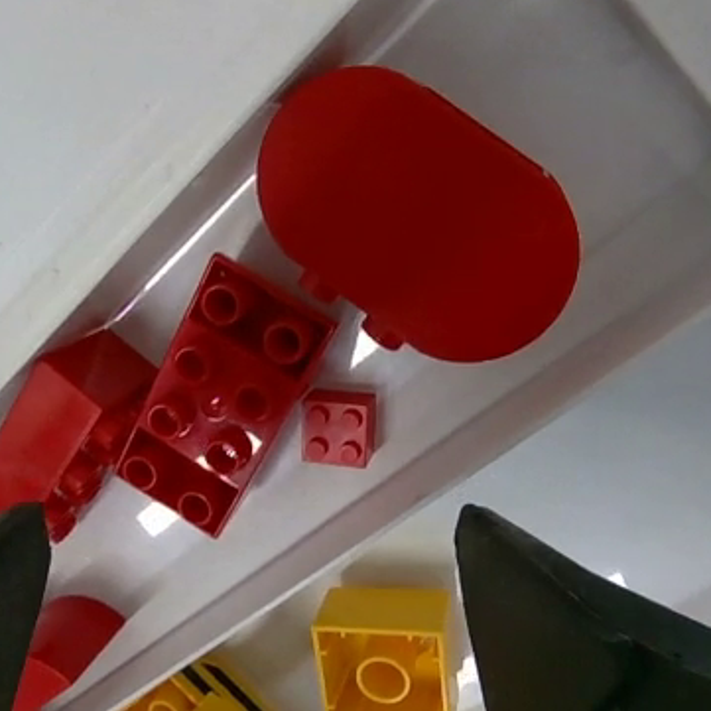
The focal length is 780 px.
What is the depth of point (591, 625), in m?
0.088
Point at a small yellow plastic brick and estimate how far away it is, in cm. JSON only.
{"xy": [383, 639], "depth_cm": 18.8}
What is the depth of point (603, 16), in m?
0.146
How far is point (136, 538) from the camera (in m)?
0.222
